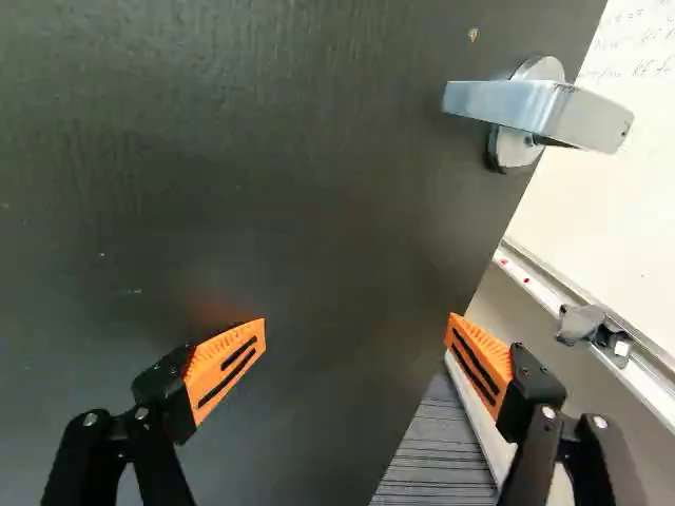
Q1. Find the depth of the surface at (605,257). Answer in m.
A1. 0.551 meters

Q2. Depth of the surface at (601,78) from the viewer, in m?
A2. 0.651 meters

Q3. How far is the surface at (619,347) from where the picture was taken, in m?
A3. 0.485 meters

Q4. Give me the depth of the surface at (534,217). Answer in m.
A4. 0.768 meters

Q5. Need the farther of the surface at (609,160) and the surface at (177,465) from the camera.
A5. the surface at (609,160)

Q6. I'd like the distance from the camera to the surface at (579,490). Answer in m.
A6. 0.092 meters

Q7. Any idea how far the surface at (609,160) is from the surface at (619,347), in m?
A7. 0.424 meters

